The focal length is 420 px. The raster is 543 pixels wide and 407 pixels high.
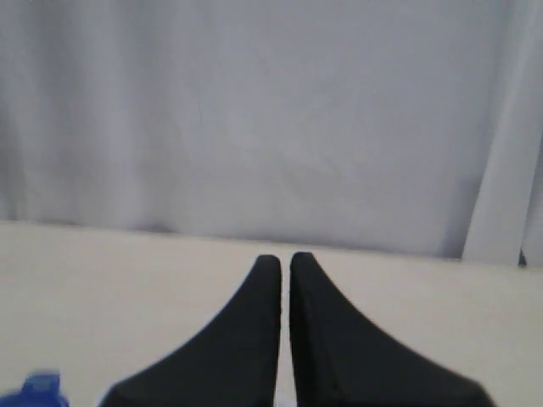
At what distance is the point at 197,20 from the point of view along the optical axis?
66.0cm

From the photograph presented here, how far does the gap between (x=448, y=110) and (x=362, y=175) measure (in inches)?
6.66

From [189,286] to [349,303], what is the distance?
0.56 m

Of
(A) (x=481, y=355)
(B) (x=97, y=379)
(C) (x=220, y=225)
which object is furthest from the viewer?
(C) (x=220, y=225)

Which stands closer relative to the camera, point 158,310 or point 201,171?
point 158,310

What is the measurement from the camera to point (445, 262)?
735 millimetres

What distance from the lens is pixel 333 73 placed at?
669 millimetres

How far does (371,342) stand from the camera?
2.79 inches

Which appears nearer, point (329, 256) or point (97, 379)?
point (97, 379)

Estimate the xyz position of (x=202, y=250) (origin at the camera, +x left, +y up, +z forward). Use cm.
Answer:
(11.9, -11.0, 72.5)

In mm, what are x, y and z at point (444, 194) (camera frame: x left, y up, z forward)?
(-296, -12, 719)

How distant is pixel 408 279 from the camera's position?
0.67m

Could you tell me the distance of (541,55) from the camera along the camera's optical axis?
599 mm

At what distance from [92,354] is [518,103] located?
664 mm

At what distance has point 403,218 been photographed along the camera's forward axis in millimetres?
740

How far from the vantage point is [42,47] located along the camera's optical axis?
693 millimetres

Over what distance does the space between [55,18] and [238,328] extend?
29.45 inches

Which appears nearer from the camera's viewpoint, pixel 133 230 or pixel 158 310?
pixel 158 310

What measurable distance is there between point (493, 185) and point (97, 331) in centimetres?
61.8

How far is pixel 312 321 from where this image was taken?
3.11 inches

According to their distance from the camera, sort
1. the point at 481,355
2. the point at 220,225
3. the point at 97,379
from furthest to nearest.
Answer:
1. the point at 220,225
2. the point at 481,355
3. the point at 97,379

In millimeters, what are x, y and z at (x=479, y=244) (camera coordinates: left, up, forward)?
(-353, -97, 714)

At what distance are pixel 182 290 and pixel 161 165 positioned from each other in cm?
24.8
